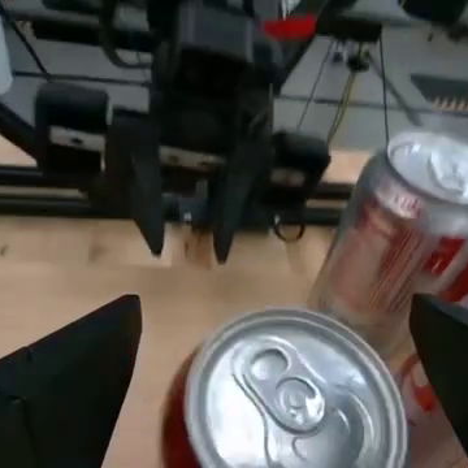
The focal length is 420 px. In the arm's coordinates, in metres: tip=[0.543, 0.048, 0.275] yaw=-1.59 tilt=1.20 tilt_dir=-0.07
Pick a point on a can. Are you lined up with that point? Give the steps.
Can: pixel (293, 389)
Where the gripper would land if lowered straight down: (259, 378)
Offset right in the image ≈ 0.010 m
Offset up in the image ≈ -0.002 m
Image right, in the arm's axes = (cos(yaw), sin(yaw)) = (cos(-1.59), sin(-1.59)) = (-0.019, -1.000)
Image up, in the arm's axes = (-sin(yaw), cos(yaw)) = (1.000, -0.019)
Move = offset right × image right + offset up × image up = 0.010 × (-0.019, -1.000) + (-0.002) × (1.000, -0.019) = (-0.002, -0.010) m
New position = tip + move = (0.543, 0.048) + (-0.002, -0.010) = (0.541, 0.038) m
Length of the move = √((-0.002)² + (-0.010)²) = 0.010 m
Lined up (within 0.02 m)? 0.010 < 0.02, so yes
